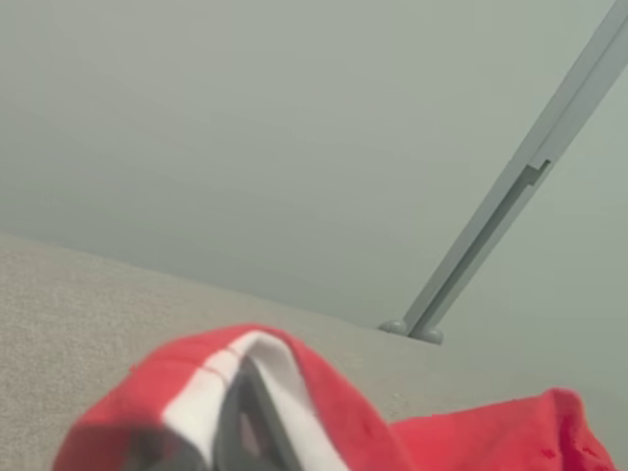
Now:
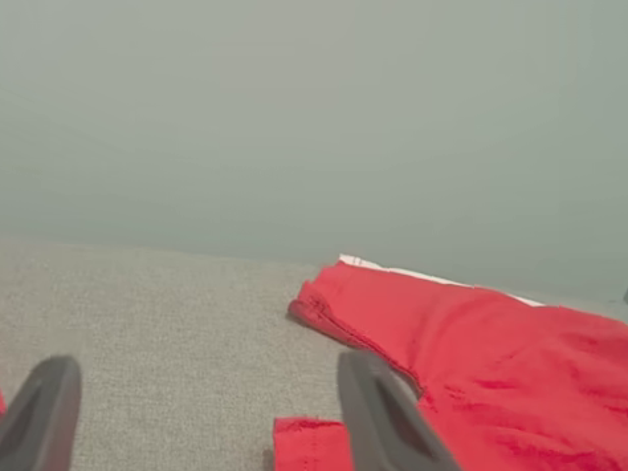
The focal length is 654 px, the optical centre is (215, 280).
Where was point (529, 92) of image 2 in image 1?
[353, 104]
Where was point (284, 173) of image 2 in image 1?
[88, 139]
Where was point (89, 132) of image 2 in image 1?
out of view
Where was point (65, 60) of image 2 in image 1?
out of view
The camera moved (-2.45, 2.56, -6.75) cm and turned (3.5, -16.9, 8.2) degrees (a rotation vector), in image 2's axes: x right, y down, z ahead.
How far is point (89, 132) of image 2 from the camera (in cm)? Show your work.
Same point in image 1: out of view, so can't triangulate
Depth ≈ 66.9 cm
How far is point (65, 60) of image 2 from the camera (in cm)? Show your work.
Same point in image 1: out of view, so can't triangulate
Depth ≈ 62.9 cm
